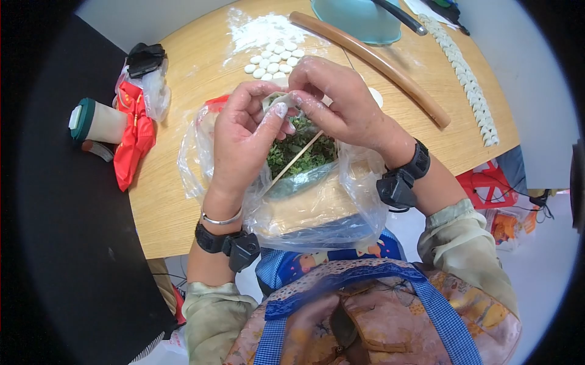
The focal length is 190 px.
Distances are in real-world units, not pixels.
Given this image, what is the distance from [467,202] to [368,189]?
0.592 ft

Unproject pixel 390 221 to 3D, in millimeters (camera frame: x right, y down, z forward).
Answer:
(540, 210, 1021)

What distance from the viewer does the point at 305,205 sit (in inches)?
11.19

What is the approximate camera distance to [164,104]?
299mm

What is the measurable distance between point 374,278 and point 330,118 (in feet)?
0.638

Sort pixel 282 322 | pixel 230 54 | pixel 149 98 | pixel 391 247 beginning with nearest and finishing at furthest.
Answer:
pixel 282 322 → pixel 149 98 → pixel 230 54 → pixel 391 247

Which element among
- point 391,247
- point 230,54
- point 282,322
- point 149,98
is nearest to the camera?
point 282,322

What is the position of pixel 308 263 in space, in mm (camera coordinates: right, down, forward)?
(16, 158, 364)

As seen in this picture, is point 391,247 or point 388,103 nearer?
point 388,103

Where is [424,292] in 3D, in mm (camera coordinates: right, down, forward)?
(148, 127, 162)

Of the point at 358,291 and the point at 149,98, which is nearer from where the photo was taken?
the point at 358,291

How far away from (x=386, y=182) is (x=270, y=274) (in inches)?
12.99

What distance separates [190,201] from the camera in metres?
0.315

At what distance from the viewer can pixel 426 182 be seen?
0.225m

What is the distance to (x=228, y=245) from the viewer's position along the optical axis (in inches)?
9.20

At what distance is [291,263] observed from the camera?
0.396 meters

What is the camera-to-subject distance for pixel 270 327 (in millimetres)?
184

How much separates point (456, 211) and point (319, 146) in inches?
9.48

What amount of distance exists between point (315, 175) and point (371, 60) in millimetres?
257

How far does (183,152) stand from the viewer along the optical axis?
8.86 inches

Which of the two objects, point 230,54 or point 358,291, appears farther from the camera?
point 230,54

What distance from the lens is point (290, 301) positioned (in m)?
0.227

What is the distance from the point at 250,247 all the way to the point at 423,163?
0.243 metres
